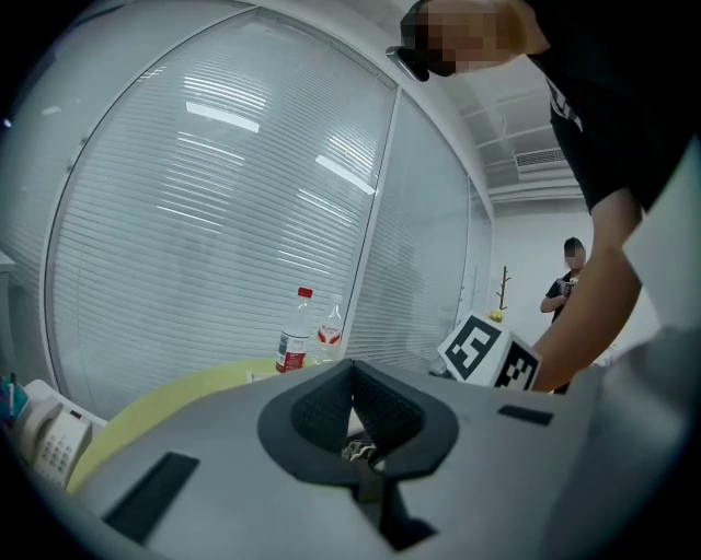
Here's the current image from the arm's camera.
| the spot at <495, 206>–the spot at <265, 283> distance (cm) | 335.9 |
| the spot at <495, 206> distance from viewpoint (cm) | 209.2 |
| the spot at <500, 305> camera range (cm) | 184.9 |
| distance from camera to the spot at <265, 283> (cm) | 46.9 |
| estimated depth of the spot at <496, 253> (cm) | 198.3 |
